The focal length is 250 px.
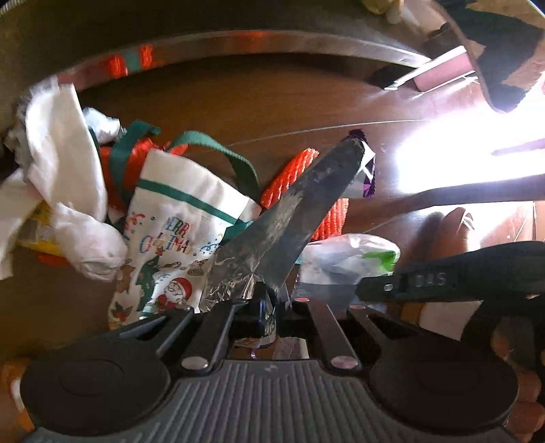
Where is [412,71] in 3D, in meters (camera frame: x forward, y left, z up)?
(0.285, -0.214, 0.234)

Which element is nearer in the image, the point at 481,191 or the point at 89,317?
the point at 89,317

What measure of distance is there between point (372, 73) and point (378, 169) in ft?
0.565

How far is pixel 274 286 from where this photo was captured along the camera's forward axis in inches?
4.85

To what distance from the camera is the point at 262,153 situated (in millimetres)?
274

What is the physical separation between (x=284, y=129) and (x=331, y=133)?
0.067 metres

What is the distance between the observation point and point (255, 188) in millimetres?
259

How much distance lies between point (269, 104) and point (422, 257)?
0.332 m

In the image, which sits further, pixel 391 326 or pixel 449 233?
pixel 449 233

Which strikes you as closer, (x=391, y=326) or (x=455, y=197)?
(x=391, y=326)

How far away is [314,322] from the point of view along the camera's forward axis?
8.2 cm

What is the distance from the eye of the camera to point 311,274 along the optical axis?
0.675ft

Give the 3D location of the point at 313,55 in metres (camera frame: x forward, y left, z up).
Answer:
(0.302, -0.063, 0.247)

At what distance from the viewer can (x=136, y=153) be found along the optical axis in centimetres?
16.0

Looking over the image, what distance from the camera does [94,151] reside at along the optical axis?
133mm

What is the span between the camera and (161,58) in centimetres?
15.4

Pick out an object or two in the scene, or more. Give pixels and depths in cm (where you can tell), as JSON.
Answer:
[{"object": "dark wooden table", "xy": [273, 102], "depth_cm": 27.9}, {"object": "Christmas-print cloth bag", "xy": [177, 232]}, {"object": "yellow packet", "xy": [37, 232]}]

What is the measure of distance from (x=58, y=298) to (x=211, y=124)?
251mm
